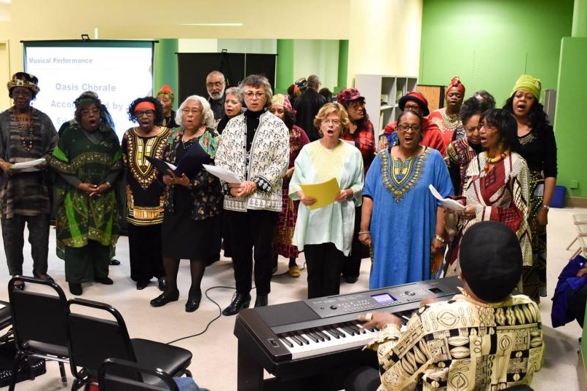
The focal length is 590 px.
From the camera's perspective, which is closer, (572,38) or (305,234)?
(305,234)

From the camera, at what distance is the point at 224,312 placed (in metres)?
4.06

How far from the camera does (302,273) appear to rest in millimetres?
5039

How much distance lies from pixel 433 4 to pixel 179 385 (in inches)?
403

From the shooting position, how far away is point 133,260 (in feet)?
14.9

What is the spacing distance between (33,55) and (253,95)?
378cm

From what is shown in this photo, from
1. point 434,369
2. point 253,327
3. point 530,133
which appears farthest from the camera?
point 530,133

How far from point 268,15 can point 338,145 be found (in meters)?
3.16

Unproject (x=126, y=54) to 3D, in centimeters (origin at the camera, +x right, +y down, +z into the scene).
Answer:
(-169, -142, 592)

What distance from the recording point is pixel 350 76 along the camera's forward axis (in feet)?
21.2

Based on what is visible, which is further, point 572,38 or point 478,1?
point 478,1

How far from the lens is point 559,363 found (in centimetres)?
351

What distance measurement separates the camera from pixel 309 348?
80.1 inches

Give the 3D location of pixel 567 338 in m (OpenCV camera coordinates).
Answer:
(1.78, 0.93, 3.88)

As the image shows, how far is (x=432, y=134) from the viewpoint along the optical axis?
13.7 feet

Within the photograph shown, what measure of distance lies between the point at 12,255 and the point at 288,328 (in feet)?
10.2

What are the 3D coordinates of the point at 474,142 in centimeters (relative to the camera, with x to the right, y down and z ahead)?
(117, -34, 382)

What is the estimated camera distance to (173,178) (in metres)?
3.88

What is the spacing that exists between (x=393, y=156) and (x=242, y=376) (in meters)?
1.53

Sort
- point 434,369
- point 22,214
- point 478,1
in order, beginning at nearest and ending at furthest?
point 434,369, point 22,214, point 478,1

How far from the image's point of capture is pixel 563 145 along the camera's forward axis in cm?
850

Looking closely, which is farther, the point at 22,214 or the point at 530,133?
the point at 22,214

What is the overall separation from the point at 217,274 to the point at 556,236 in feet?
13.3
